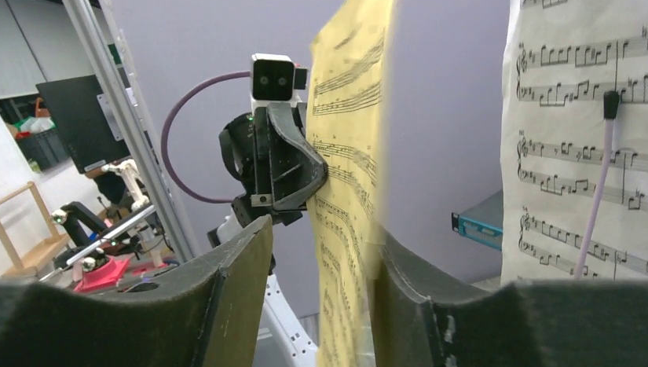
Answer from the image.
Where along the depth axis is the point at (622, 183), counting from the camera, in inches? 6.4 inches
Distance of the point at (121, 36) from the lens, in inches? 27.6 inches
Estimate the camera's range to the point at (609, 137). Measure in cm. 16.3 centimeters
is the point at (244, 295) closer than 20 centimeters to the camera yes
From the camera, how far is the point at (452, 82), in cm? 76.5 centimeters
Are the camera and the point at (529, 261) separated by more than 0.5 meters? no
